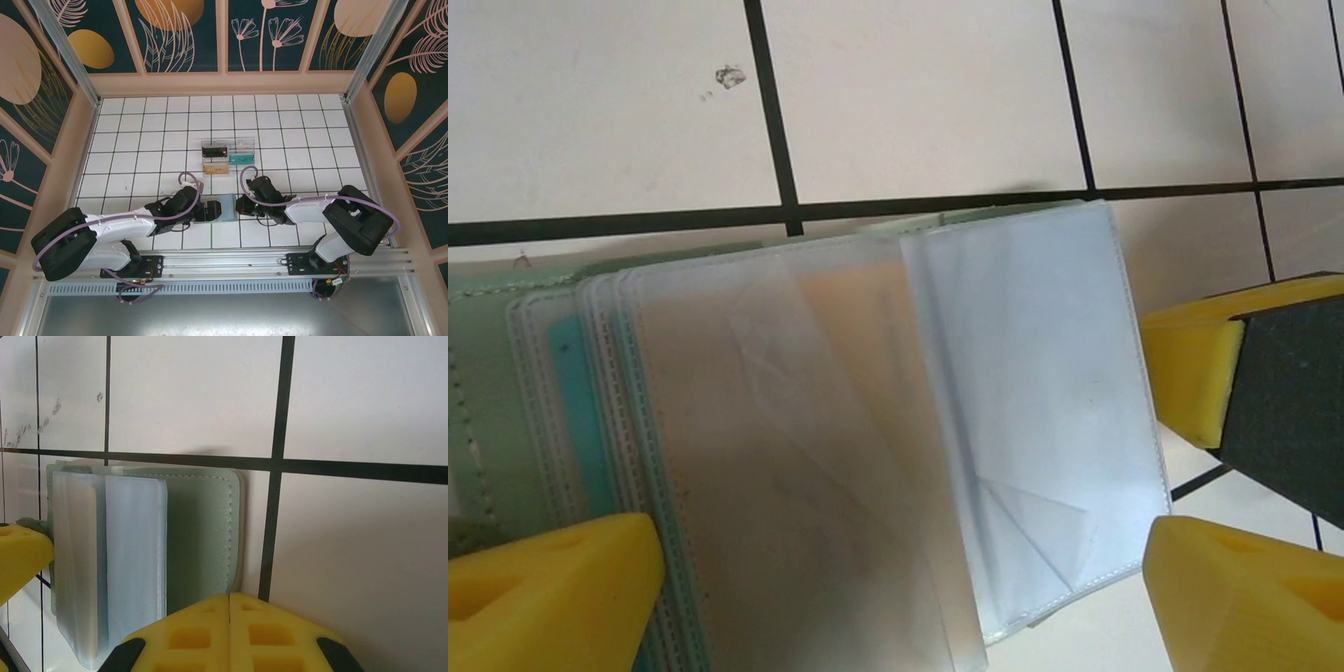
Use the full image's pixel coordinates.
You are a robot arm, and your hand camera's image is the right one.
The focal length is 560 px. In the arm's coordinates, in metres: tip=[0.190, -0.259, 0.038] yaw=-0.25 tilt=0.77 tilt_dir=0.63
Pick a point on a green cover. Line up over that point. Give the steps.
Green cover: pixel (475, 419)
Where the gripper would land: (858, 523)
Gap right in the image ≈ -0.062 m
Gap up in the image ≈ 0.021 m
Image right, in the arm's axes = (cos(yaw), sin(yaw)) = (cos(-0.25), sin(-0.25)) = (0.969, -0.247)
Image up, in the arm's axes = (-sin(yaw), cos(yaw)) = (0.247, 0.969)
Move = gap right * image right + gap up * image up = -0.062 * (0.969, -0.247) + 0.021 * (0.247, 0.969) = (-0.055, 0.036) m
New position = tip + move = (0.190, -0.259) + (-0.055, 0.036) = (0.135, -0.223) m
Distance to move = sqrt((-0.055)^2 + 0.036^2) = 0.066 m
Lined up before moving (within 0.02 m)? 0.066 >= 0.02, so no
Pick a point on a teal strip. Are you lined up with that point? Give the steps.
Teal strip: pixel (571, 379)
Where the gripper would land: (858, 523)
Gap right in the image ≈ -0.049 m
Gap up in the image ≈ 0.028 m
Image right, in the arm's axes = (cos(yaw), sin(yaw)) = (cos(-0.25), sin(-0.25)) = (0.969, -0.247)
Image up, in the arm's axes = (-sin(yaw), cos(yaw)) = (0.247, 0.969)
Move = gap right * image right + gap up * image up = -0.049 * (0.969, -0.247) + 0.028 * (0.247, 0.969) = (-0.041, 0.039) m
New position = tip + move = (0.190, -0.259) + (-0.041, 0.039) = (0.149, -0.220) m
Distance to move = sqrt((-0.041)^2 + 0.039^2) = 0.057 m
Lined up (within 0.02 m)? 0.057 >= 0.02, so no
